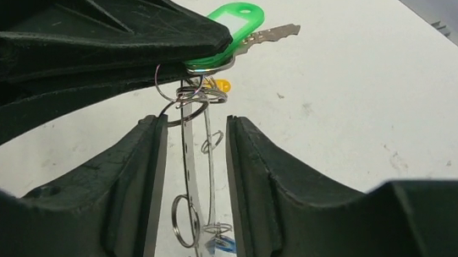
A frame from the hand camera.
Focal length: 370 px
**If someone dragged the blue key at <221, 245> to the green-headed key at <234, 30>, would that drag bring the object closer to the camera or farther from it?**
Closer.

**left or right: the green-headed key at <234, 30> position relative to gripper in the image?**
Right.

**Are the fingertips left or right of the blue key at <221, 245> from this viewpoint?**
Left.

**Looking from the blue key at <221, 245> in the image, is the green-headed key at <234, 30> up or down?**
Up.

